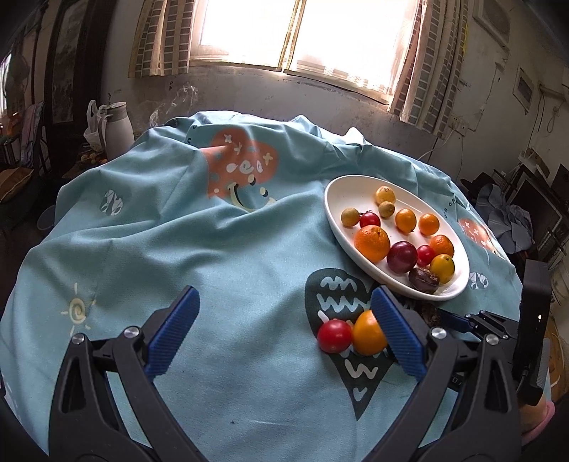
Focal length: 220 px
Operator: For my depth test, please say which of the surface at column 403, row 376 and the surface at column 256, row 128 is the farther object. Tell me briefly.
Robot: The surface at column 256, row 128 is further.
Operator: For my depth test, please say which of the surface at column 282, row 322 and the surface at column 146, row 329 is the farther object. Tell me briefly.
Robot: The surface at column 282, row 322 is further.
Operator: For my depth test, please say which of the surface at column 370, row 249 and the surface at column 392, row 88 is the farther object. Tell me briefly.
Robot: The surface at column 392, row 88 is further.
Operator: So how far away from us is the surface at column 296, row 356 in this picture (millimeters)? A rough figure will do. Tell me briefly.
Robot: I'd estimate 157mm.
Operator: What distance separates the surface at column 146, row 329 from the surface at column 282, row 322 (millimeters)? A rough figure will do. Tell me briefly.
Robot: Just about 123mm.
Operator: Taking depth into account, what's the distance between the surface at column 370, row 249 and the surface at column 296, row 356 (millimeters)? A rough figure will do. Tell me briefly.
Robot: About 139mm.
